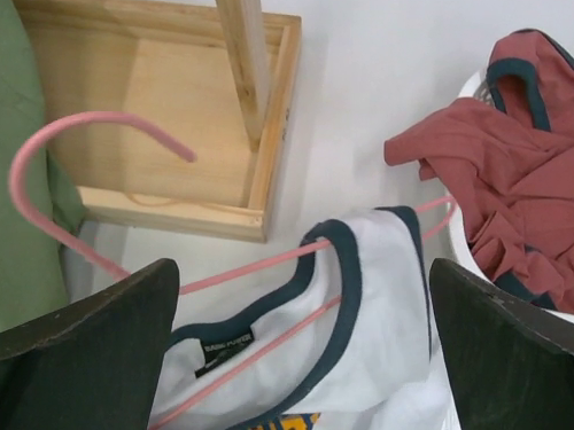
Q: With 2.4 inches more along my pointing direction, would I still be short of the fabric at column 5, row 274? True or false?
A: True
Q: Tell me whether the jaws would still fall short of the red garment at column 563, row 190 once pushed 3.3 inches along their axis. True or false?
A: True
Q: The fabric at column 5, row 274 sideways from the fingers: how far? No need to be exact.
A: Left: 10 inches
Q: how far left or right do the fingers have to go to be in line with the red garment
No need to be exact.
A: Right: 9 inches
